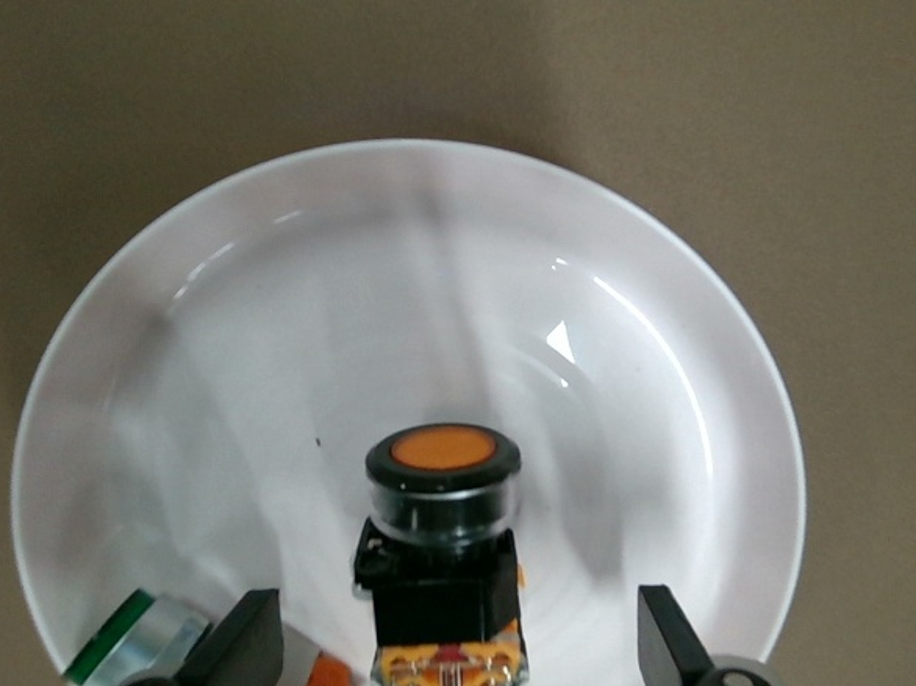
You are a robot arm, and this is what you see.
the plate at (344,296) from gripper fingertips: 86 millimetres
